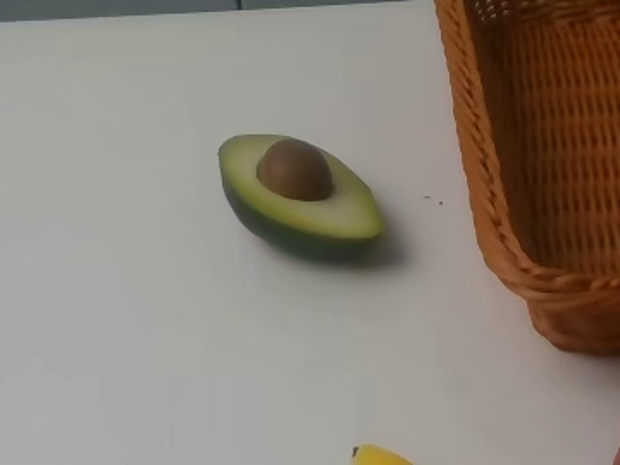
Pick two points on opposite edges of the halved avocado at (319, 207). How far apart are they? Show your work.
True size ≈ 8.9 cm
Edges: (219, 158), (378, 237)
Apparent size = √((378 − 219)² + (237 − 158)²) = 178 px
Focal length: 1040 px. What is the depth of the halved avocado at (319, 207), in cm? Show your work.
Depth = focal length × true size ÷ apparent size = 1040 × 8.9 ÷ 178 = 52.0 cm
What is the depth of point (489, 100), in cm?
52.1
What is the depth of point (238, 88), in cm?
61.0
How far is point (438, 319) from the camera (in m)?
0.495
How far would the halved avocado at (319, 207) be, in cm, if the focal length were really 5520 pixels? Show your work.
Depth = focal length × true size ÷ apparent size = 5520 × 8.9 ÷ 178 = 276.0 cm
